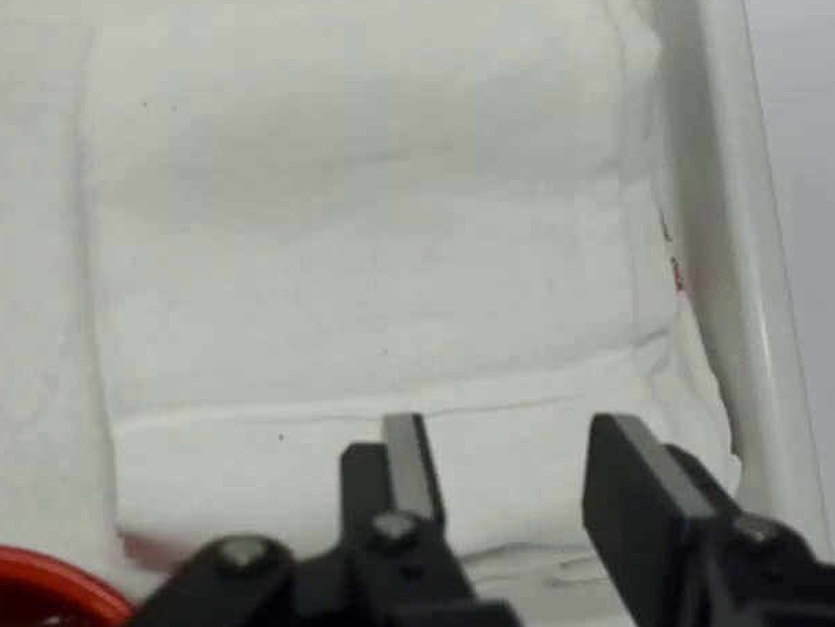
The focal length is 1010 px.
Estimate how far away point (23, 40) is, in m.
0.282
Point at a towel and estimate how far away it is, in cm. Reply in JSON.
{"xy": [380, 244], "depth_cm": 26.3}
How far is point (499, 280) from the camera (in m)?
0.263
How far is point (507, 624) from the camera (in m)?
0.103
